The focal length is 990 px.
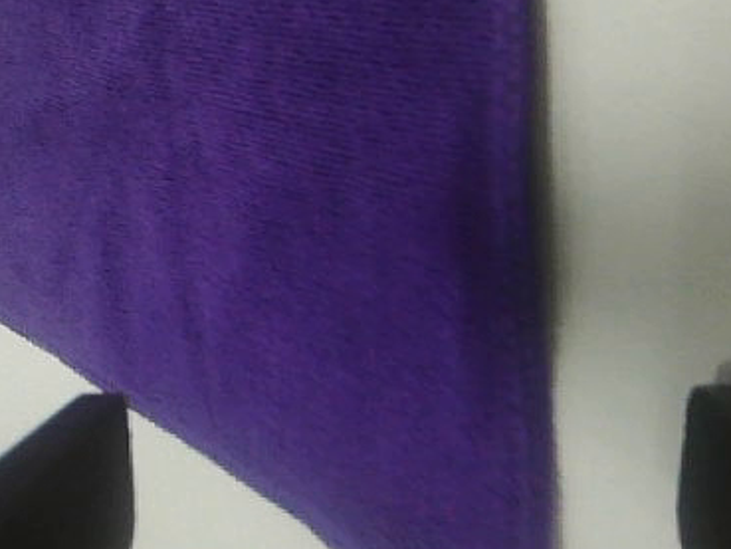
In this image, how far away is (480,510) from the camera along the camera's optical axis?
15.3 cm

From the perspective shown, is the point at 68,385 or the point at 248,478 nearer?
the point at 248,478

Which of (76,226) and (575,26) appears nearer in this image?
(575,26)

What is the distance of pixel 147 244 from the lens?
20.9cm

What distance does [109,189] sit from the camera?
21.6 centimetres

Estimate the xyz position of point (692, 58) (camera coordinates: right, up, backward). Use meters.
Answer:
(0.034, 0.023, -0.101)

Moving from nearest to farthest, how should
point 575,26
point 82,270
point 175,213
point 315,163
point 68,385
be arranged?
point 575,26 < point 315,163 < point 175,213 < point 82,270 < point 68,385

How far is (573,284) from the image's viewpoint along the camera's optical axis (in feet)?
0.405

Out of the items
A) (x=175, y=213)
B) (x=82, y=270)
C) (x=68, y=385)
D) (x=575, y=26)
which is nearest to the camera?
(x=575, y=26)

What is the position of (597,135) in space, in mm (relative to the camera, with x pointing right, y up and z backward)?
(27, 16, -113)

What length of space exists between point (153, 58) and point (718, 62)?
116mm

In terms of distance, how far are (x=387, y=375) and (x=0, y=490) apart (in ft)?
0.241

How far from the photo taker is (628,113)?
10.9cm

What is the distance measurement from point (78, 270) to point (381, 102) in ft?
0.405

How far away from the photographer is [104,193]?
8.58 inches

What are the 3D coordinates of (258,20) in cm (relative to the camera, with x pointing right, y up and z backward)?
(-1.7, 4.1, -15.7)

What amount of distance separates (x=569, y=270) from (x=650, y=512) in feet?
0.110

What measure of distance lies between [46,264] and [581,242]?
16.9cm

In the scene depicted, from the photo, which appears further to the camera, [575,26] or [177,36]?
[177,36]

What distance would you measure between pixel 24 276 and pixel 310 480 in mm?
117

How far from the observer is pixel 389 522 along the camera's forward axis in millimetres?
170

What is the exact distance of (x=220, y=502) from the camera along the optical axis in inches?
9.04

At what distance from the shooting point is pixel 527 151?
123mm
